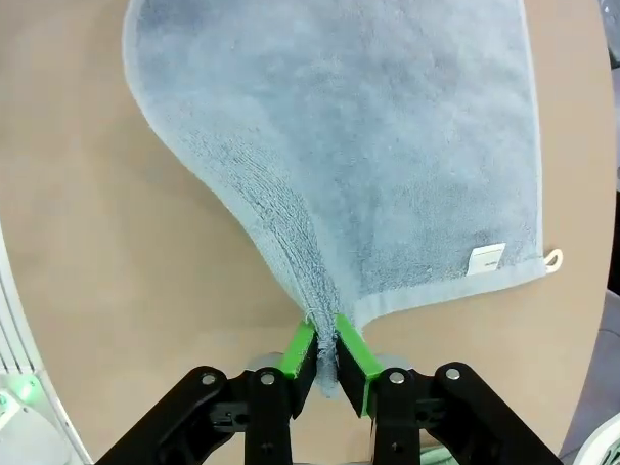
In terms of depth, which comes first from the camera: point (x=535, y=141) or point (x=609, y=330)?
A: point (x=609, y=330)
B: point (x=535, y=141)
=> B
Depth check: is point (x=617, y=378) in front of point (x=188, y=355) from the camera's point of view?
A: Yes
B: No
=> B
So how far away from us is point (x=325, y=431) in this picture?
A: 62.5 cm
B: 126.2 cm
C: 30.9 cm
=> C
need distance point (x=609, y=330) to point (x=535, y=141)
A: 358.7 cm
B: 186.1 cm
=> B
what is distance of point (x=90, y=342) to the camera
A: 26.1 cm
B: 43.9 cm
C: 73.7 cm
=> A
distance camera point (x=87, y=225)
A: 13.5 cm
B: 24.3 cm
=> B
